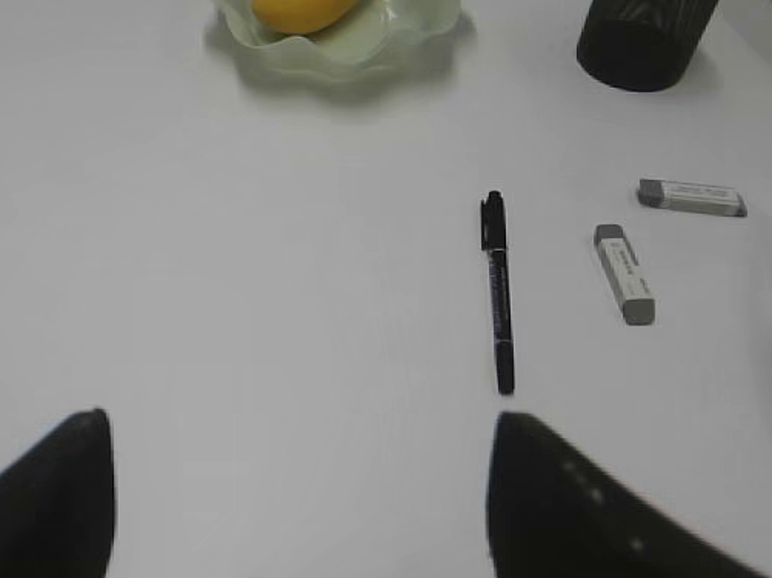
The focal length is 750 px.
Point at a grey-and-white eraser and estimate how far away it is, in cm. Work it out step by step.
Position in the image: (617, 259)
Edge pixels: (604, 224), (644, 323)
Apparent span = √((644 − 604)² + (323 − 224)²) = 107 px
Real span ≈ 6.5 cm
Distance = focal length × real span / apparent span = 750 × 6.5 / 107 = 45.6 cm
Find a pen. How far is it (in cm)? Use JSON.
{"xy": [491, 209], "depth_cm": 46.7}
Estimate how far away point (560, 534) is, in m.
0.09
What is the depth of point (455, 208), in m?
0.48
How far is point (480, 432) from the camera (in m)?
0.38
